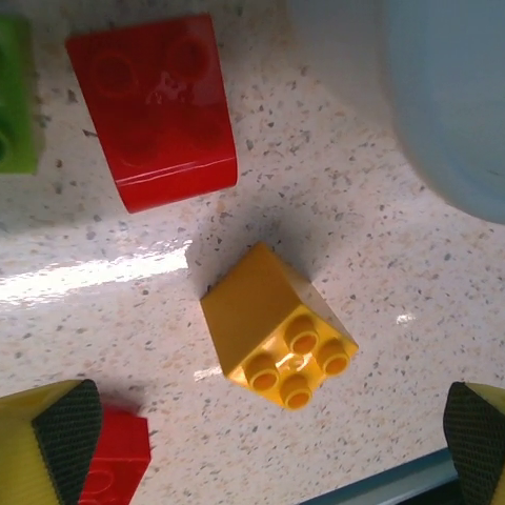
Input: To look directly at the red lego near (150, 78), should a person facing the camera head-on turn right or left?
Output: Right
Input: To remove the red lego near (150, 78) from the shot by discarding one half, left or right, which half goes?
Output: Left
